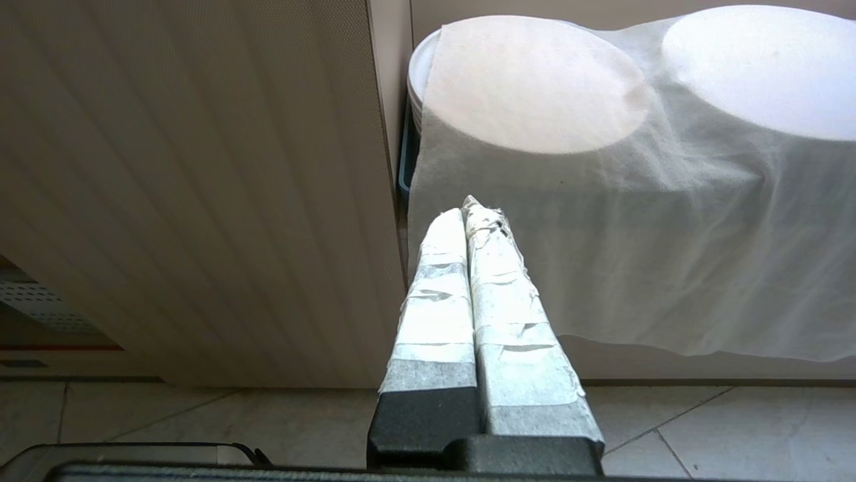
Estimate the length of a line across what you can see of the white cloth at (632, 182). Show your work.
True size ≈ 38.5 cm
Edge pixels: (632, 27), (632, 343)
Apparent size = 343 − 27 = 316 px
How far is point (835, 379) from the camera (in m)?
0.66
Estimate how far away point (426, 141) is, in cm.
37.6
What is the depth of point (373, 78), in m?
0.27
